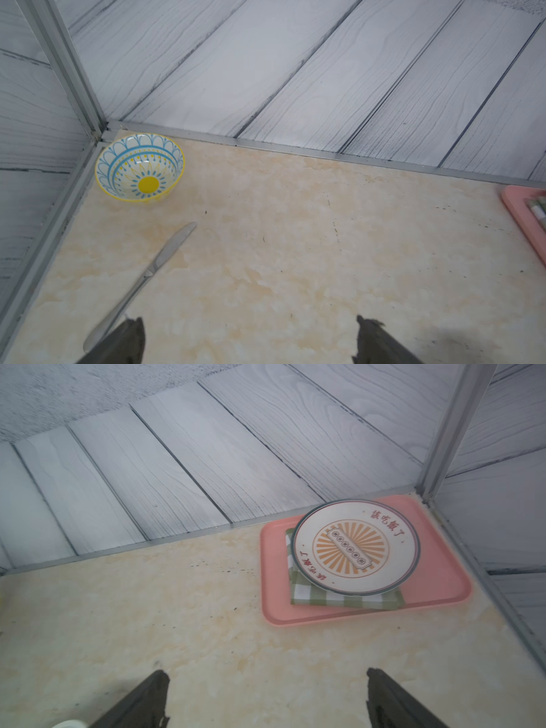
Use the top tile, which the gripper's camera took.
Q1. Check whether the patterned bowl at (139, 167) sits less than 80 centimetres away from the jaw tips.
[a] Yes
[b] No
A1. [a]

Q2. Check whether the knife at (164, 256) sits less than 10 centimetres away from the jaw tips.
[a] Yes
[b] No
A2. [b]

